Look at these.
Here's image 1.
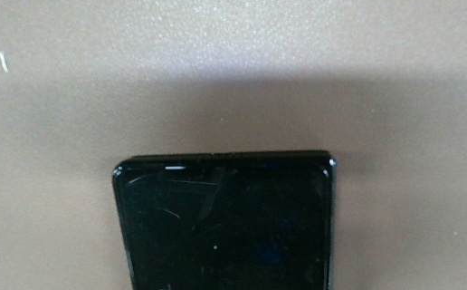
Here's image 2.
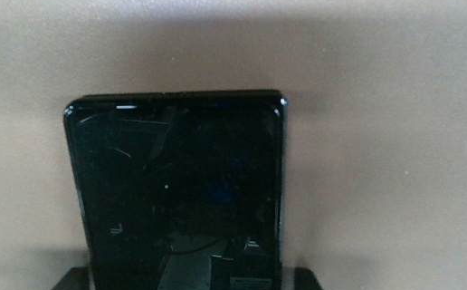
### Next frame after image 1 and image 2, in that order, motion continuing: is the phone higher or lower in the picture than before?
Higher

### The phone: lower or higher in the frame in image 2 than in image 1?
Higher

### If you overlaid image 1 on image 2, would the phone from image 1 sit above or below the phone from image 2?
Below

